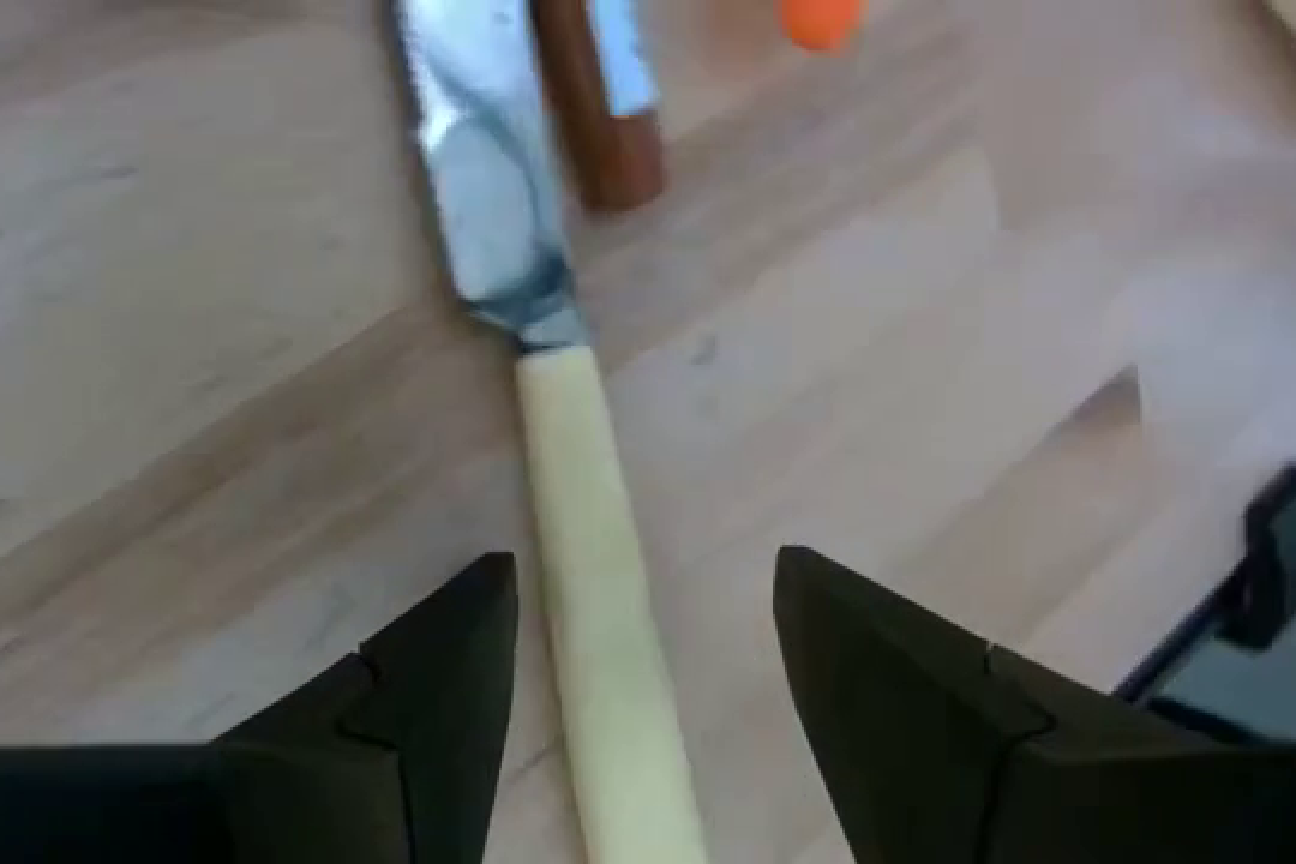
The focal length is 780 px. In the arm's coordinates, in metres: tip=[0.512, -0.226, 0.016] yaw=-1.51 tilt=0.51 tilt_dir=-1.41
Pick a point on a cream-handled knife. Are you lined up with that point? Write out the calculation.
Cream-handled knife: at (598, 601)
Going straight down, the gripper lands at: (621, 562)
Gap right in the image: about -0.004 m
Gap up in the image: about -0.005 m
Image right, in the arm's axes = (cos(yaw), sin(yaw)) = (cos(-1.51), sin(-1.51)) = (0.061, -0.998)
Image up, in the arm's axes = (-sin(yaw), cos(yaw)) = (0.998, 0.061)
Move = gap right * image right + gap up * image up = -0.004 * (0.061, -0.998) + (-0.005) * (0.998, 0.061) = (-0.005, 0.004) m
Target = tip + move = (0.512, -0.226) + (-0.005, 0.004) = (0.507, -0.222) m
Distance to move = sqrt((-0.005)^2 + 0.004^2) = 0.006 m
Lined up (within 0.02 m)? 0.006 < 0.02, so yes
